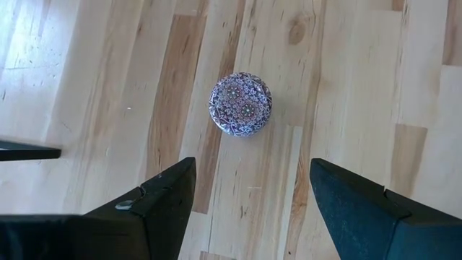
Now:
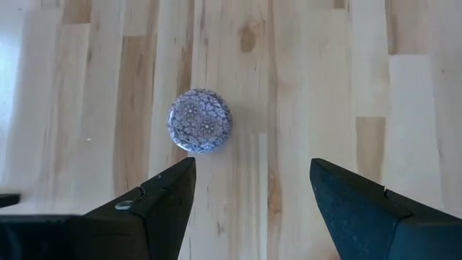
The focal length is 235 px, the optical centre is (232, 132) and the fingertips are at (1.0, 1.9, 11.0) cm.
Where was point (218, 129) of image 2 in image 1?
[258, 114]
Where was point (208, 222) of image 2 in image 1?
[232, 205]
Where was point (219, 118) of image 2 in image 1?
[261, 103]
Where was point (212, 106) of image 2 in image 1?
[255, 91]
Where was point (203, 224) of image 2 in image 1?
[227, 206]
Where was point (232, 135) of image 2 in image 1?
[268, 123]
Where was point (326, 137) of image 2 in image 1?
[362, 140]
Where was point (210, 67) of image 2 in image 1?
[255, 54]
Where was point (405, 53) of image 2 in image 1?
[458, 65]
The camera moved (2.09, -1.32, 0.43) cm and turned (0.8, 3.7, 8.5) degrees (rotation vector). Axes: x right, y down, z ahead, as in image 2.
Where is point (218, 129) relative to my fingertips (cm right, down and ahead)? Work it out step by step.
In image 1: (258, 114)
Lens distortion: small
Corrected for the turn = (258, 114) rotated by (-0.8, -3.7, -8.5) degrees = (240, 115)
Parallax in x = 240 − 218 = 22 px
Pixels from centre = 240 − 232 = 8 px
Depth = (focal length × move right − pixels from centre × move ahead) / parallax = (235 × 2.09 − 8 × 0.43) / 22 = (491.15 − 3.44) / 22 = 487.71 / 22 = 22.2 cm
Right of the camera = (x − centre x) × depth / focal length = (218 − 232) × 22.2 / 235 = -1.3 cm
Down from the camera = (y − centre y) × depth / focal length = (129 − 132) × 22.2 / 235 = -0.3 cm
From the fingertips = (right, down, depth) − fingertips = (-1.3, -0.3, 22.2) − (1.0, 1.9, 11.0) = (-2.3, -2.2, 11.2) cm
Between the fingers? no
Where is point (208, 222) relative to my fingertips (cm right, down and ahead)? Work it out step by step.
In image 1: (232, 205)
Lens distortion: small
Corrected for the turn = (232, 205) rotated by (-0.8, -3.7, -8.5) degrees = (228, 209)
Parallax in x = 228 − 208 = 20 px
Pixels from centre = 228 − 232 = -4 px
Depth = (focal length × move right − pixels from centre × move ahead) / parallax = (235 × 2.09 − (-4) × 0.43) / 20 = (491.15 − (-1.72)) / 20 = 492.87 / 20 = 24.6 cm
Right of the camera = (x − centre x) × depth / focal length = (208 − 232) × 24.6 / 235 = -2.5 cm
Down from the camera = (y − centre y) × depth / focal length = (222 − 132) × 24.6 / 235 = 9.4 cm
From the fingertips = (right, down, depth) − fingertips = (-2.5, 9.4, 24.6) − (1.0, 1.9, 11.0) = (-3.5, 7.5, 13.6) cm
Between the fingers? no
